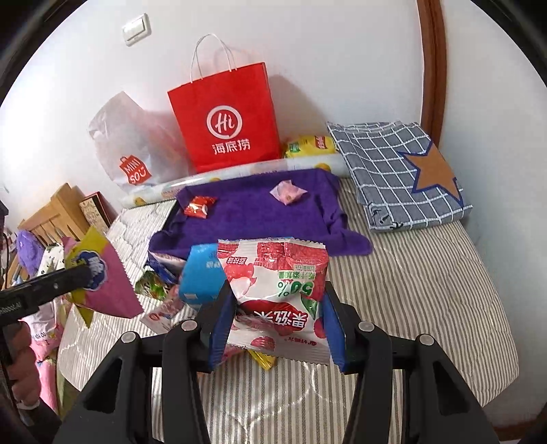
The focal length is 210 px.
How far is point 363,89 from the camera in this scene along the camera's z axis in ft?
1.438

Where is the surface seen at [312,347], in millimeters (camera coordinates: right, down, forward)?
(21, 67, 108)

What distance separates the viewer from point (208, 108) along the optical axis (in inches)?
15.35

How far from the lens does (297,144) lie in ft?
1.655

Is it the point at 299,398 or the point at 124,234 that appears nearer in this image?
the point at 299,398

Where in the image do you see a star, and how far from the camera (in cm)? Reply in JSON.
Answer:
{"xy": [433, 172], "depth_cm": 35.7}

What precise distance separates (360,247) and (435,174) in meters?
0.269

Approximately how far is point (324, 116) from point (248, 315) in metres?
0.559

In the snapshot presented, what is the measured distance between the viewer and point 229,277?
10.8cm

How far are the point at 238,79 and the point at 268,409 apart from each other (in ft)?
1.779

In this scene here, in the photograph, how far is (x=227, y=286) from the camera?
0.350 ft

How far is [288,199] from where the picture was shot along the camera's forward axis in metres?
0.400

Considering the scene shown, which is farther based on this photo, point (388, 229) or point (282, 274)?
point (388, 229)

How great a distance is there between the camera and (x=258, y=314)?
10.1 cm

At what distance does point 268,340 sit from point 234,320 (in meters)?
0.023

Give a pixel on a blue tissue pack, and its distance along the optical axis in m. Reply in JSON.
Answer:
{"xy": [202, 277], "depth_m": 0.254}

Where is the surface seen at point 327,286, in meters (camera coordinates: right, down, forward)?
(0.026, 0.029, 0.108)

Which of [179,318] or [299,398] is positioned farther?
[179,318]

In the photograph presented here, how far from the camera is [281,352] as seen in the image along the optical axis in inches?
4.32
